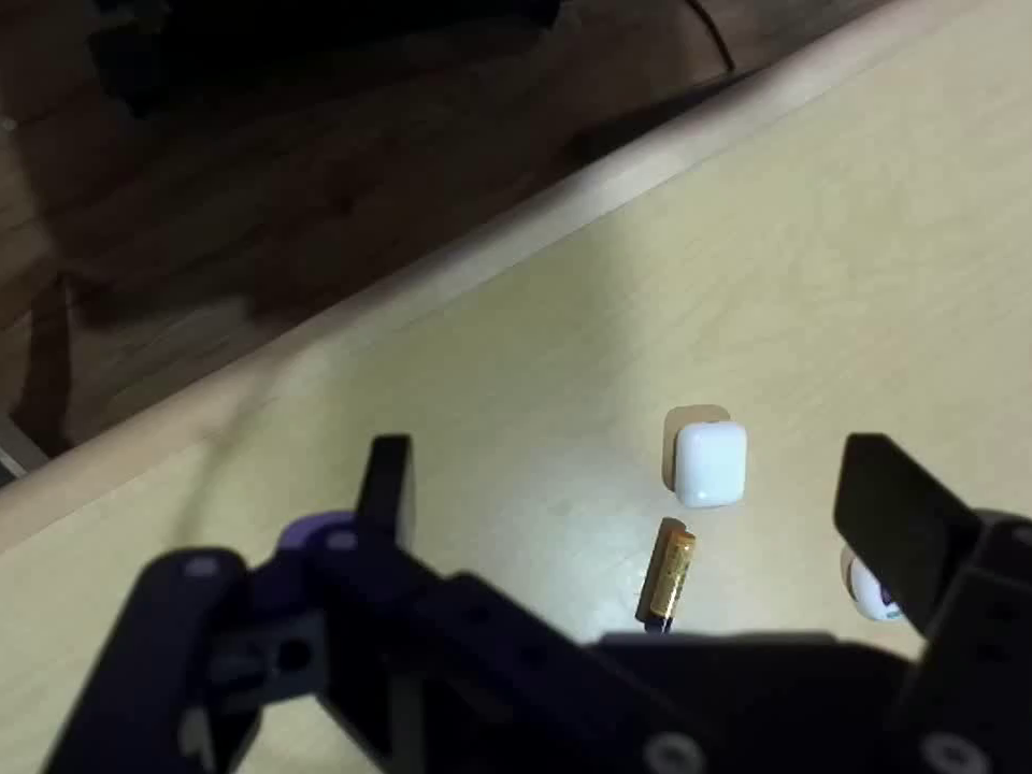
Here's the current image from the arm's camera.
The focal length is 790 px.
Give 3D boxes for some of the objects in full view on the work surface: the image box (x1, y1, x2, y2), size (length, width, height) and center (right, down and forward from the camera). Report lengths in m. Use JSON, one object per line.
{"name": "white round object", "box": [674, 421, 747, 508], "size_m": [0.051, 0.040, 0.020], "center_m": [0.117, 0.046, 0.490]}

